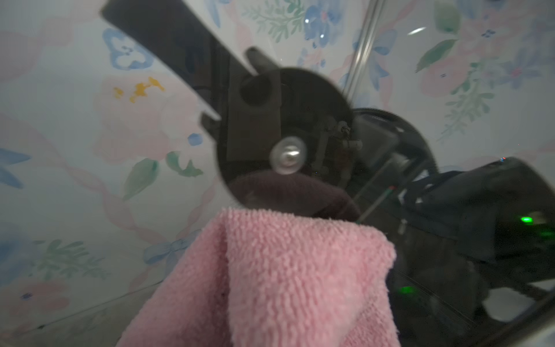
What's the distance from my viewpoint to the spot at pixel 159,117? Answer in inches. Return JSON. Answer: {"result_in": 14.6}
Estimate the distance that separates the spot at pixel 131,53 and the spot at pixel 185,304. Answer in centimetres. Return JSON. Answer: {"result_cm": 39.2}
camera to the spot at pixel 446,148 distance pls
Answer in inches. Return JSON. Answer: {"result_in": 19.6}
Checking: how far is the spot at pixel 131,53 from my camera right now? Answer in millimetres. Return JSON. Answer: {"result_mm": 314}
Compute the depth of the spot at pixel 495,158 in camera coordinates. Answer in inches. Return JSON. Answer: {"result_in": 17.0}
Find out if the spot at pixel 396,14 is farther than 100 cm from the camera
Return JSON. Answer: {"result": false}
